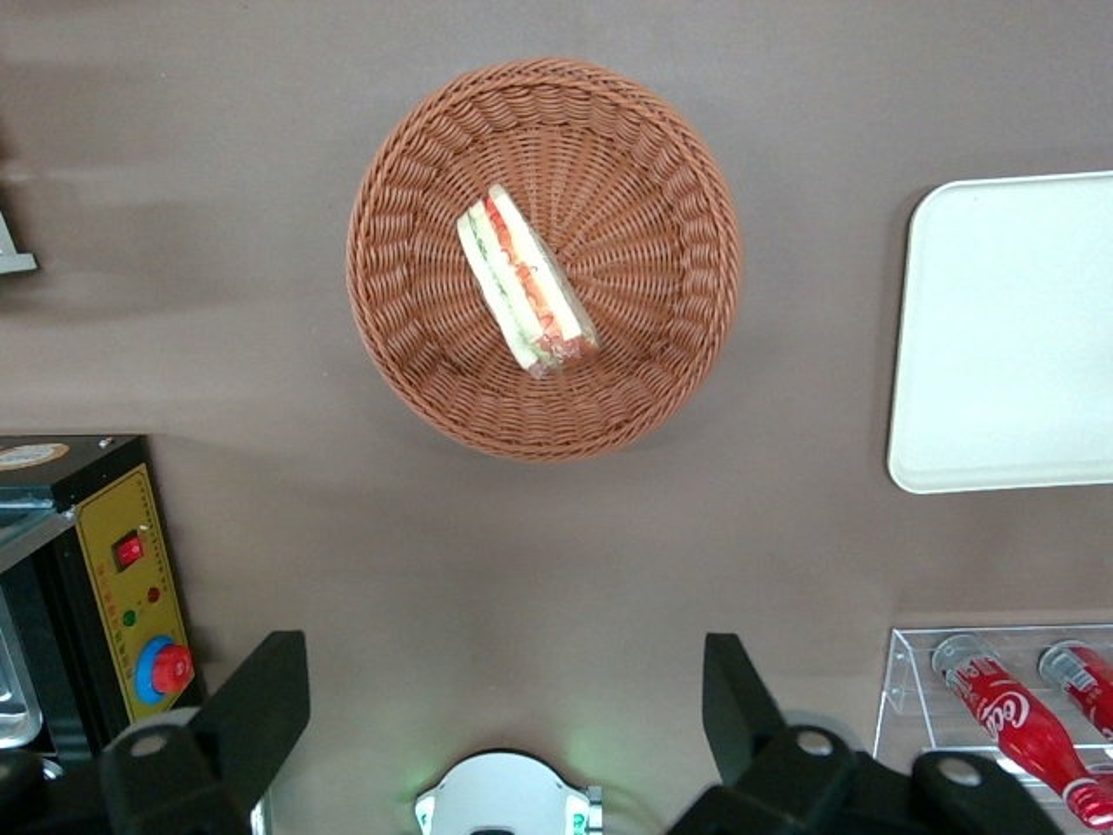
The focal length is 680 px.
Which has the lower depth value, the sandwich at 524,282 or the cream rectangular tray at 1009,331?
the sandwich
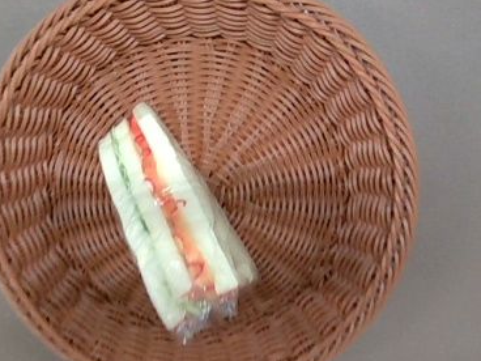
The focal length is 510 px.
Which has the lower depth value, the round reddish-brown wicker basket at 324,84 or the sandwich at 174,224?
the sandwich
